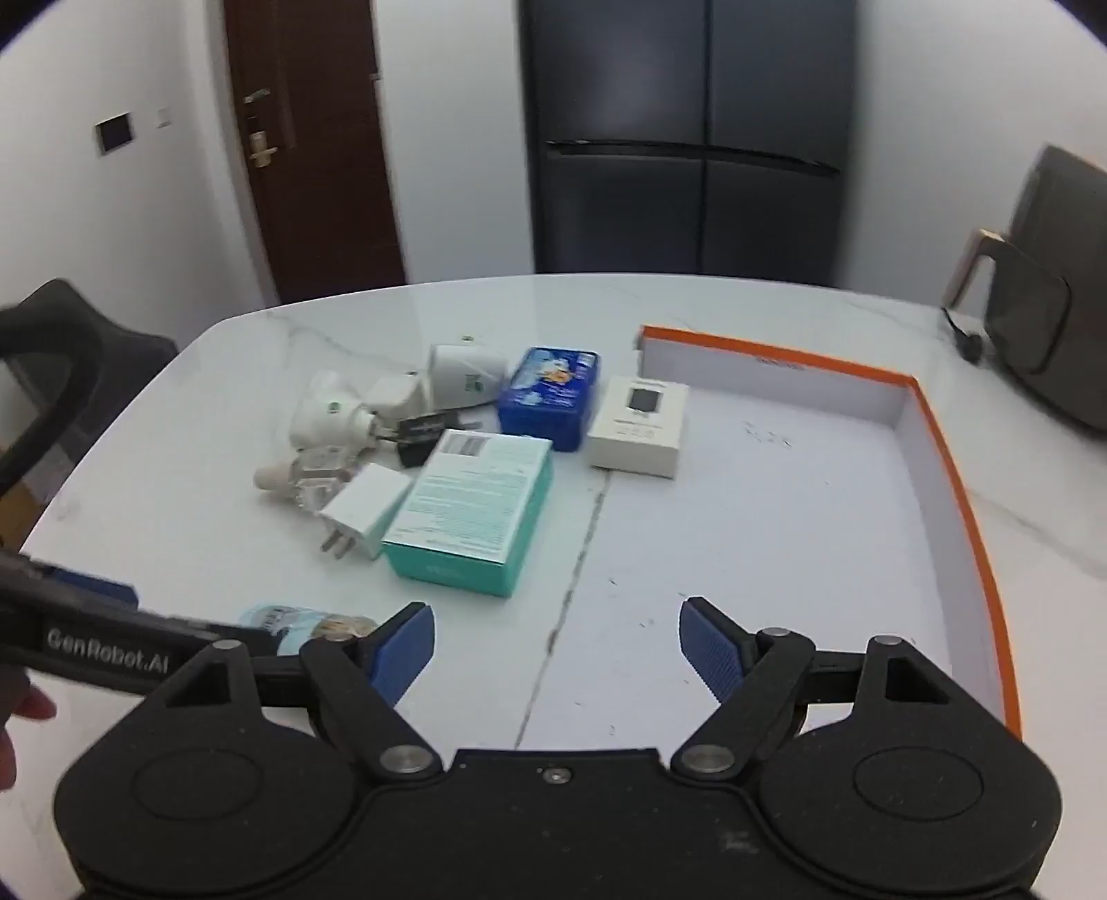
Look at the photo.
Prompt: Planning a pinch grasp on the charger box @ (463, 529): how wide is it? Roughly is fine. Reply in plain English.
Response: Best guess: 7cm.

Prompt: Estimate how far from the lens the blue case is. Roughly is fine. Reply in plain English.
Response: Depth: 35cm.

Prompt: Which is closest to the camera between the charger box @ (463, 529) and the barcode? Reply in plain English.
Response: the charger box

